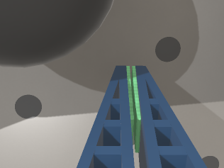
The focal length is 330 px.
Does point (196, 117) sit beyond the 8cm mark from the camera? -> yes
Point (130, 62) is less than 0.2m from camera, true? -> yes
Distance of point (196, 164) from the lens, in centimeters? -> ~8.7cm
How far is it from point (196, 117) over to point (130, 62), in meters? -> ~0.044m
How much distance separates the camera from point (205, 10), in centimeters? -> ~14.3cm
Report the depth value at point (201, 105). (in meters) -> ~0.161m
